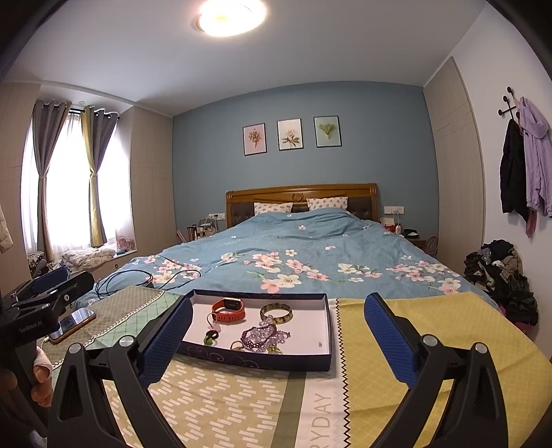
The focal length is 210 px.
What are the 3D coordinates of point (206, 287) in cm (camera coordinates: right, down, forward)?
(-23.9, 16.6, 67.4)

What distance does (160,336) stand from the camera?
0.240 ft

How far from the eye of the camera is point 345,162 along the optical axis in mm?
2264

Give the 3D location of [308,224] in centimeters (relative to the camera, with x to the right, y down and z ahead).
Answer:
(29.6, -13.6, 197.7)

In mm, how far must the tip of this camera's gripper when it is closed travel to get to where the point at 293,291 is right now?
539

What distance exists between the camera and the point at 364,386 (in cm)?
19.5

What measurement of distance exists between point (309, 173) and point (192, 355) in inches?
93.76

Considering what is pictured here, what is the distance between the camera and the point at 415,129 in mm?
1946

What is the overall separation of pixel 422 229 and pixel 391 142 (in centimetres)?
112.6

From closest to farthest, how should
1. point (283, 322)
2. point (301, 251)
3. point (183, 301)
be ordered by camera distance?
point (183, 301) → point (283, 322) → point (301, 251)

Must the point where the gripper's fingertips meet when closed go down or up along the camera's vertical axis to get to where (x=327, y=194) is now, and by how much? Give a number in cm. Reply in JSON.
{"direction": "up", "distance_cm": 52.9}

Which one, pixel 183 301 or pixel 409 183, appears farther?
pixel 409 183

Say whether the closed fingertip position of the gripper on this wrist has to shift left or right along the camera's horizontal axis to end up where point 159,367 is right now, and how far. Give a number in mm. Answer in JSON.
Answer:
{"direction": "left", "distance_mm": 51}

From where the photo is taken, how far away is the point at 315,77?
2005 millimetres

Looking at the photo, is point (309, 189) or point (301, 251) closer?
point (301, 251)

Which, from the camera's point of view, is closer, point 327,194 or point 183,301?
point 183,301

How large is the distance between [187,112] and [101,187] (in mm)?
1690

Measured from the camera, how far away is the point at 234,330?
34.6 cm

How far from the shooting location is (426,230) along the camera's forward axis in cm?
215.0

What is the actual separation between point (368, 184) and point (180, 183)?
257.0 centimetres

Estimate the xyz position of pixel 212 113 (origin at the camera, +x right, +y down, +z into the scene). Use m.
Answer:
(-0.921, -1.782, 2.538)

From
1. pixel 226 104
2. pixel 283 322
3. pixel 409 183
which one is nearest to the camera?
pixel 283 322

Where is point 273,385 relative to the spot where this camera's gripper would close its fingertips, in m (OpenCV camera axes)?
(-0.006, 0.147, 0.091)

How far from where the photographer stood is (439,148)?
1.802m

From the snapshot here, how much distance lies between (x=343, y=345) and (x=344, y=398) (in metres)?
0.108

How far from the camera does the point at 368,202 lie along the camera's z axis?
217.9 cm

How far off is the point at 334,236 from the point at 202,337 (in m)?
1.415
